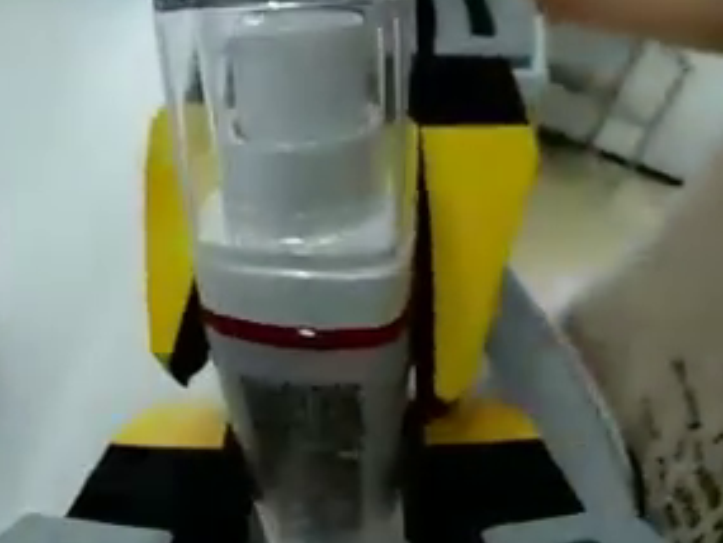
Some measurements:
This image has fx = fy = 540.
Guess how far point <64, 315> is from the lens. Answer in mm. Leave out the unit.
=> 312
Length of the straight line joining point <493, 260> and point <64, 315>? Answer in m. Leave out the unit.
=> 0.313
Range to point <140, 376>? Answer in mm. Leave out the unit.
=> 306
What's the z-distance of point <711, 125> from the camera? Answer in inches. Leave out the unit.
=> 95.3
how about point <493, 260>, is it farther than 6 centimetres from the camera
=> yep
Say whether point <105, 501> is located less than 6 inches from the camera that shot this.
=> yep
